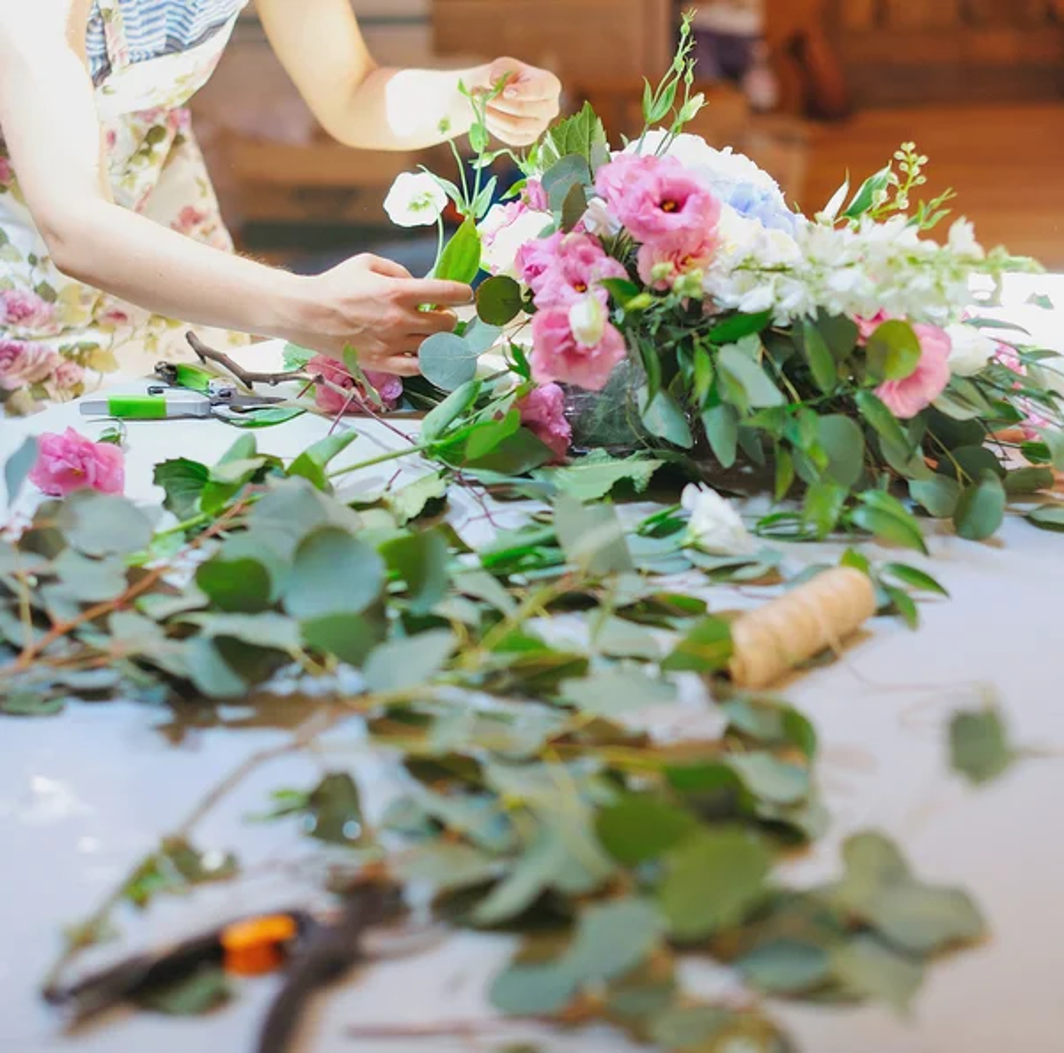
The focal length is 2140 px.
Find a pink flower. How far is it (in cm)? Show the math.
Pixel: (658, 199)
Endpoints: (598, 176), (719, 222)
Span in pixels = sqrt((719 - 598)^2 + (222 - 176)^2) = 129 px
Actual span: about 9.1 cm
Depth = focal length * actual span / span in pixels = 2140 * 9.1 / 129 = 151.0 cm
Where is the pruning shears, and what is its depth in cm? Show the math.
Pixel: (181, 397)
Endpoints: (80, 403), (286, 399)
Span in pixels = sqrt((286 - 80)^2 + (403 - 399)^2) = 206 px
Actual span: about 17.7 cm
Depth = focal length * actual span / span in pixels = 2140 * 17.7 / 206 = 183.9 cm
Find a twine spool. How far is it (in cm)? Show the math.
Pixel: (800, 626)
Endpoints: (731, 670), (871, 582)
Span in pixels = sqrt((871 - 731)^2 + (670 - 582)^2) = 165 px
Actual span: about 10.1 cm
Depth = focal length * actual span / span in pixels = 2140 * 10.1 / 165 = 131.0 cm
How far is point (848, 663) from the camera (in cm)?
132.8
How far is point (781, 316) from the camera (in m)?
1.52
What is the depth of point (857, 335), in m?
1.50
